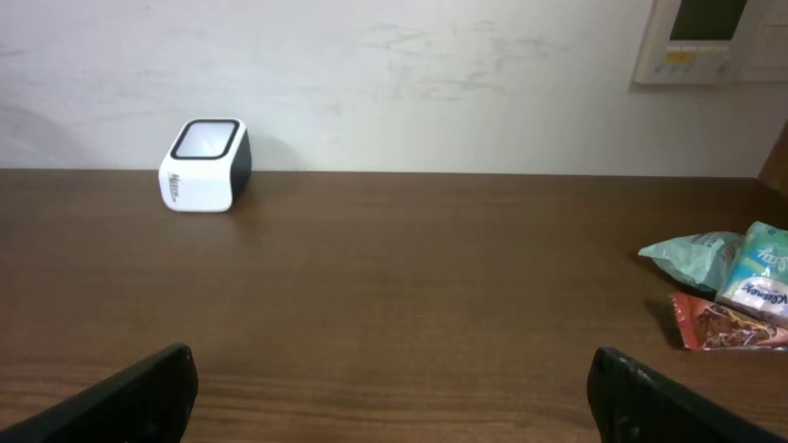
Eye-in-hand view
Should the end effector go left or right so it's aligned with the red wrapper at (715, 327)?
Right.
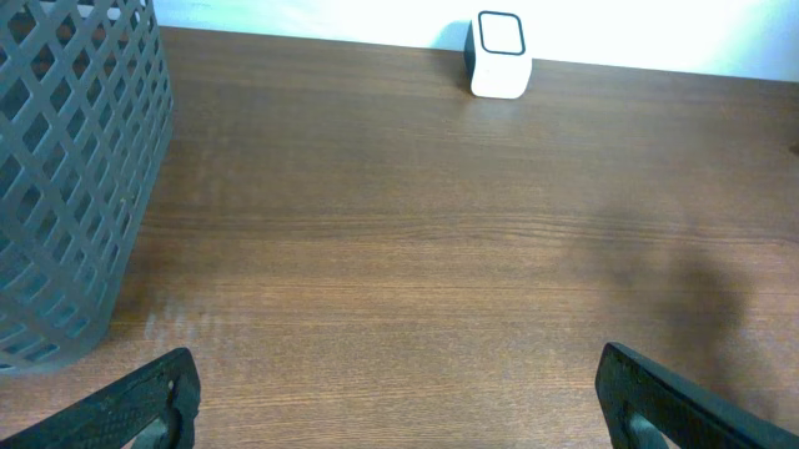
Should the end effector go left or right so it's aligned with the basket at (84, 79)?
Left.
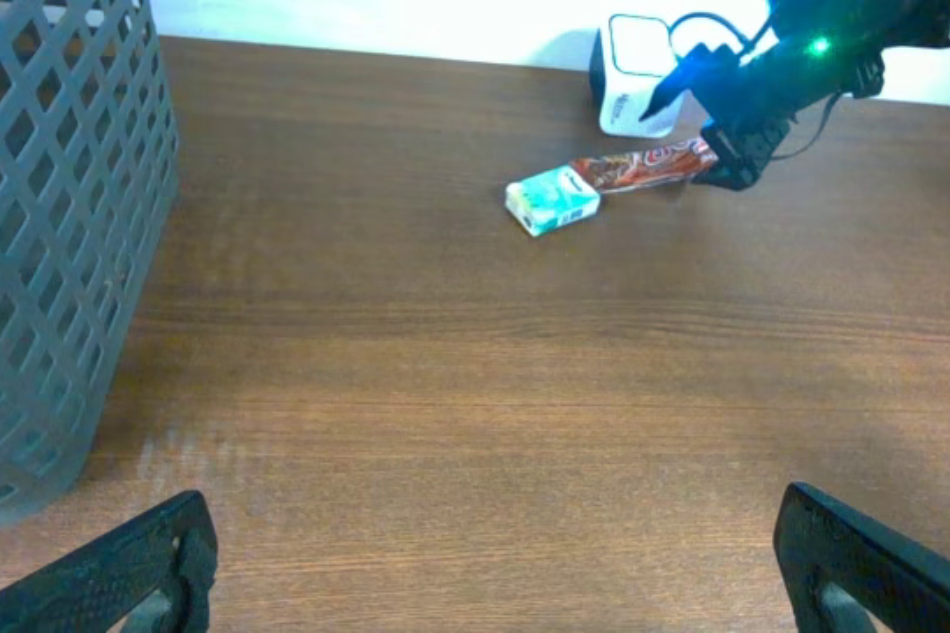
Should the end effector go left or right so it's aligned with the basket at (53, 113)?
Left.
